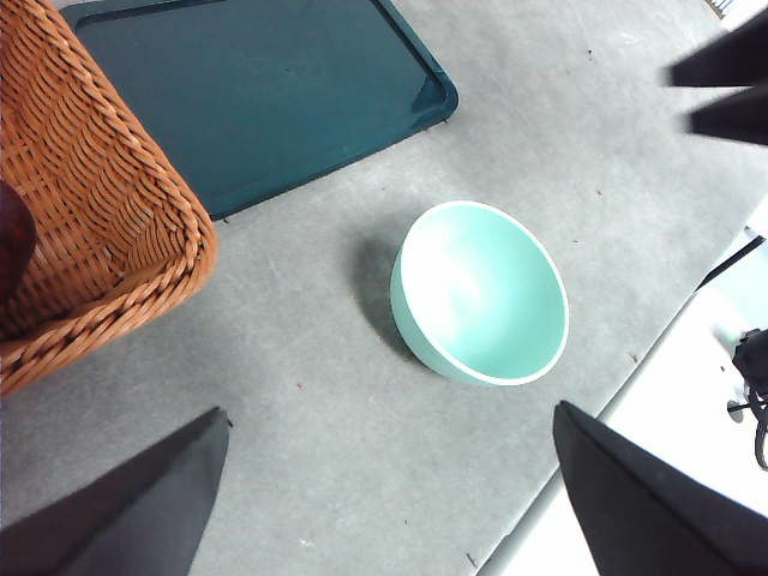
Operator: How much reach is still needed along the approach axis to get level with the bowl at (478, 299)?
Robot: 0.267 meters
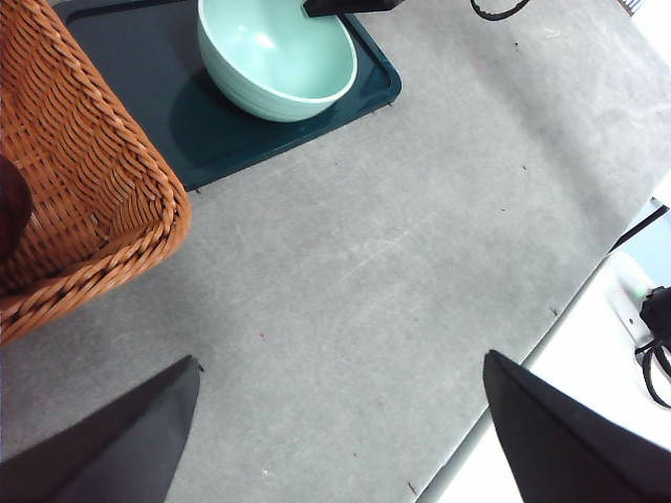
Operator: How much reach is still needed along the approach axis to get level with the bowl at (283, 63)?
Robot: 0.331 meters
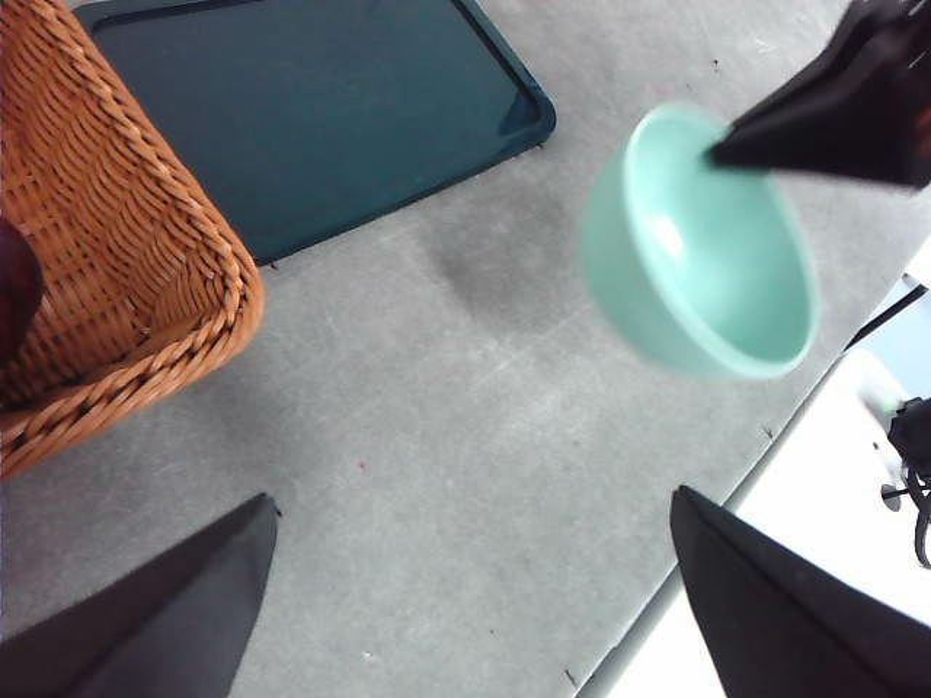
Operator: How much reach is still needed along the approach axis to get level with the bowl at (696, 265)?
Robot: 0.218 meters
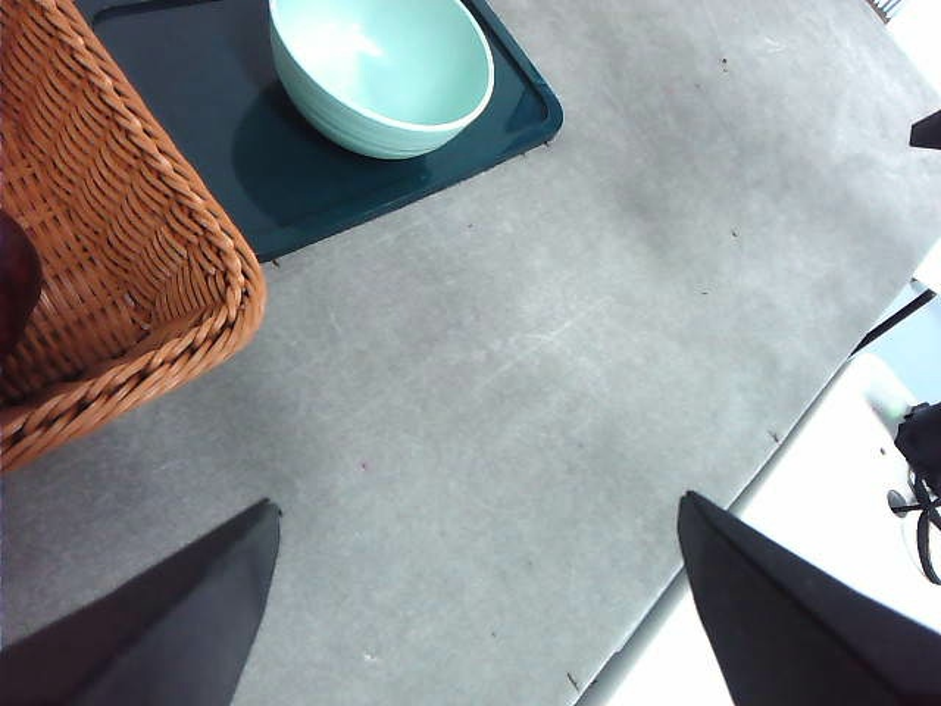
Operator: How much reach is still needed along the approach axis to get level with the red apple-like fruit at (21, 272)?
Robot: 0.114 meters
